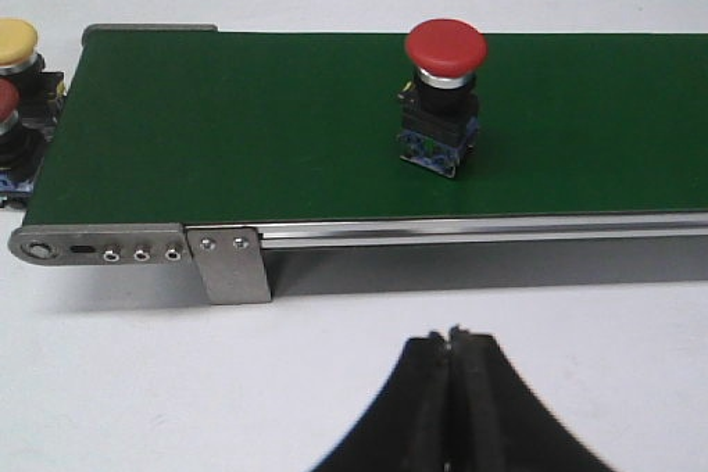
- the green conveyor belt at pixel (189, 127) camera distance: 15.0 in
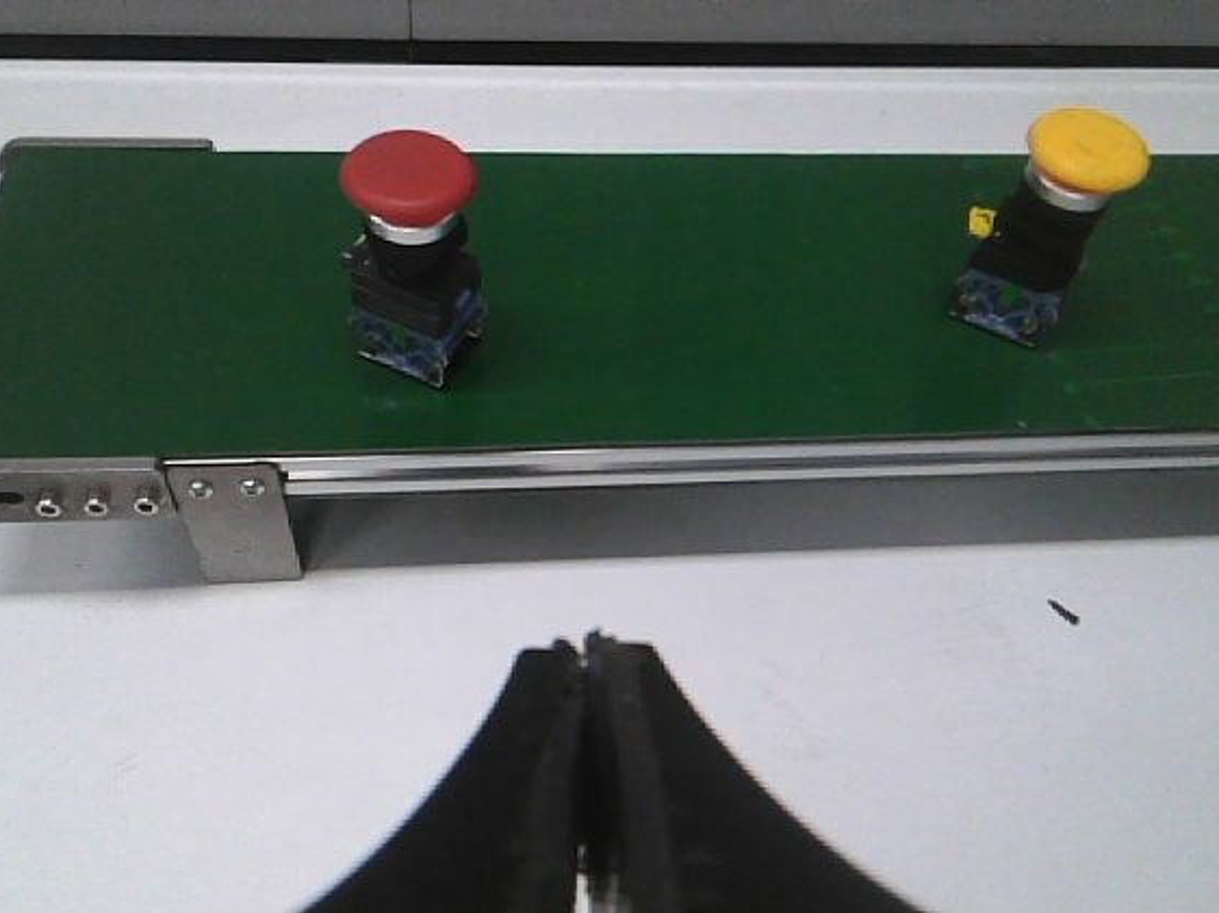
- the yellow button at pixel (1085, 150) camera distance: 13.9 in
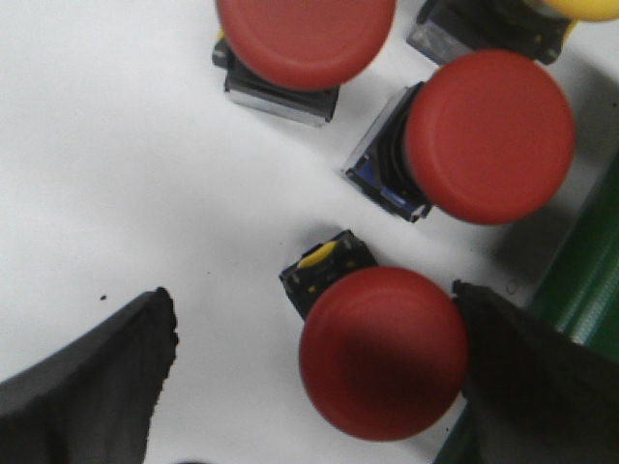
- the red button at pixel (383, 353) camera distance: 4.2 in
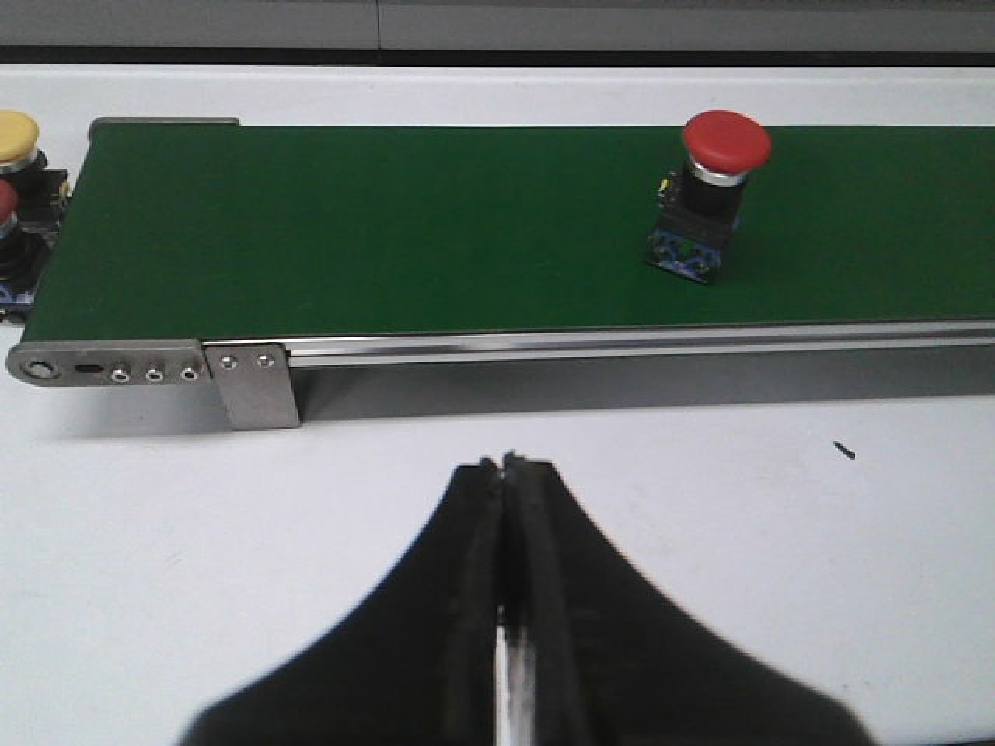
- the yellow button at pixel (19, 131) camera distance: 15.9 in
